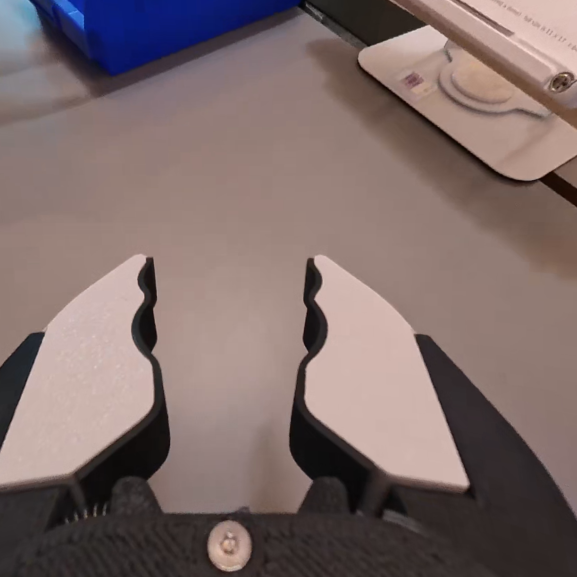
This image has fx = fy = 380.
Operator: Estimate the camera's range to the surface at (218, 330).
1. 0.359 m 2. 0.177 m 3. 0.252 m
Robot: 3
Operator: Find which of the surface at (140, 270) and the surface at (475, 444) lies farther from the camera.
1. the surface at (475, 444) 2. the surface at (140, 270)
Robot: 2
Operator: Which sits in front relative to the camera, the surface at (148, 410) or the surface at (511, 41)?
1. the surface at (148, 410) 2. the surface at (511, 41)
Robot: 1
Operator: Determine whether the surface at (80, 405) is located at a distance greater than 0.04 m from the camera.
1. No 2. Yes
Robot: 2
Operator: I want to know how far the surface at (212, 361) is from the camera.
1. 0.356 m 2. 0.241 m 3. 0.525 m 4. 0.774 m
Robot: 2
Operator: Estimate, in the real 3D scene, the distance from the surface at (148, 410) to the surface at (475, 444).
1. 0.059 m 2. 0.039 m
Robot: 1
